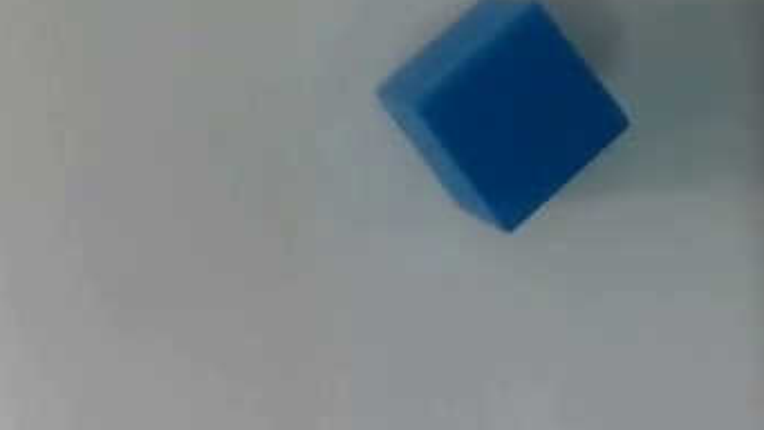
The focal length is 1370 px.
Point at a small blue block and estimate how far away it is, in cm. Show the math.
Position in the image: (498, 104)
Edges: (442, 35), (565, 183)
Span in the image = √((565 − 442)² + (183 − 35)²) = 192 px
Physical span ≈ 3.6 cm
Distance = focal length × physical span / span in the image = 1370 × 3.6 / 192 = 25.7 cm
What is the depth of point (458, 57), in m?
0.245
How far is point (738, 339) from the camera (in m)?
0.288
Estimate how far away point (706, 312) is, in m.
0.285
